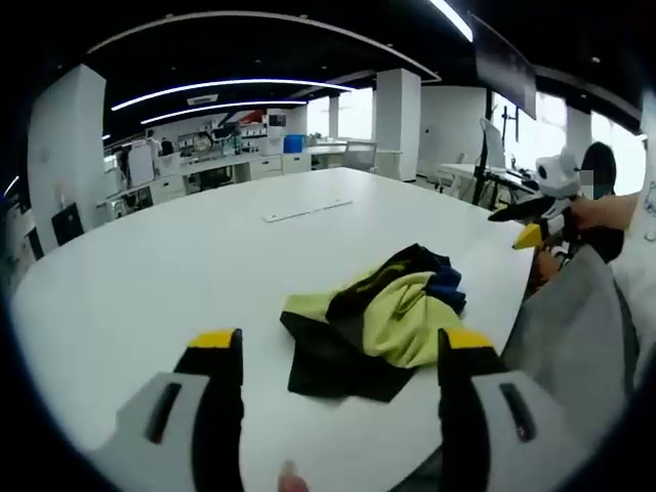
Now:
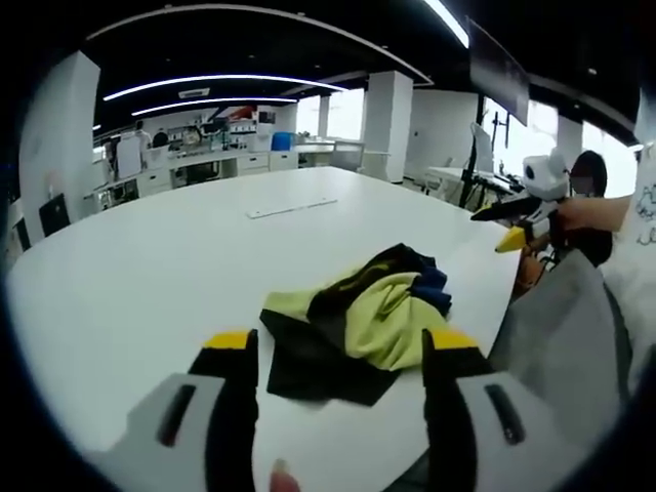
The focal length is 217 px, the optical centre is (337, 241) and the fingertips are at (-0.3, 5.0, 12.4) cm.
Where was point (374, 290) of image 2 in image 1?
[391, 290]
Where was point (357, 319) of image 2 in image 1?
[374, 319]
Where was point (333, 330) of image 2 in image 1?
[350, 331]
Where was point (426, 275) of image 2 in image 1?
[441, 274]
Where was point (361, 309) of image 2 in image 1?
[378, 309]
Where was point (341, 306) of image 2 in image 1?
[359, 307]
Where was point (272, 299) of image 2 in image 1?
[291, 302]
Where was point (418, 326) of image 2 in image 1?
[433, 325]
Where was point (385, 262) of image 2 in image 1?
[401, 263]
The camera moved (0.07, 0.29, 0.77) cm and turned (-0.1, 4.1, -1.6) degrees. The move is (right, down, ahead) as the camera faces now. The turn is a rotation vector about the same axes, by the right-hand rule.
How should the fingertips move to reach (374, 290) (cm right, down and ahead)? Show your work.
Same point in image 1: (391, 290)
Lens distortion: small
Without the rotation = (391, 290) rotated by (0.1, -4.1, 1.6) degrees = (373, 290)
Disparity in x = 373 - 374 = -1 px, too small to triangulate
Depth ~ 26.2 cm
Right of the camera ~ 4.7 cm
Down from the camera ~ 6.2 cm
From the fingertips = (right, down, depth) - fingertips = (4.7, 6.2, 26.2) - (-0.3, 5.0, 12.4) = (5.0, 1.2, 13.8) cm
Between the fingers? no
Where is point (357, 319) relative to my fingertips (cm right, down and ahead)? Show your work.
Same point in image 1: (374, 319)
Lens distortion: small
Without the rotation = (374, 319) rotated by (0.1, -4.1, 1.6) degrees = (356, 319)
Disparity in x = 356 - 357 = -1 px, too small to triangulate
Depth ~ 22.9 cm
Right of the camera ~ 2.2 cm
Down from the camera ~ 8.7 cm
From the fingertips = (right, down, depth) - fingertips = (2.2, 8.7, 22.9) - (-0.3, 5.0, 12.4) = (2.5, 3.7, 10.5) cm
Between the fingers? no
